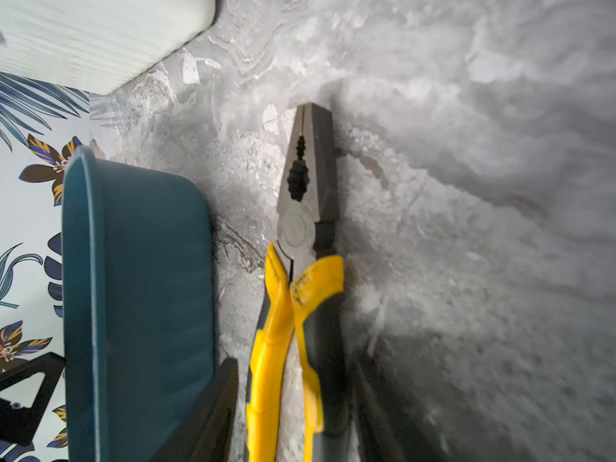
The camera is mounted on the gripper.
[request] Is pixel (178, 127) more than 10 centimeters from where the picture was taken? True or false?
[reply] True.
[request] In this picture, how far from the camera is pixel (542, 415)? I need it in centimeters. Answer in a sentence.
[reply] The range from the camera to pixel (542, 415) is 6.5 centimeters.
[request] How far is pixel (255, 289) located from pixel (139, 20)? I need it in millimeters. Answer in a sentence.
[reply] The distance of pixel (255, 289) from pixel (139, 20) is about 179 millimeters.
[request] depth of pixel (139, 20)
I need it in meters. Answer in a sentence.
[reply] The range from the camera to pixel (139, 20) is 0.162 meters.
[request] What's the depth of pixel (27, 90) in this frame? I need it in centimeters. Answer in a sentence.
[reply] The z-distance from the camera to pixel (27, 90) is 46.5 centimeters.
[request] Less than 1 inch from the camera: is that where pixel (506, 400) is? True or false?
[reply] False.
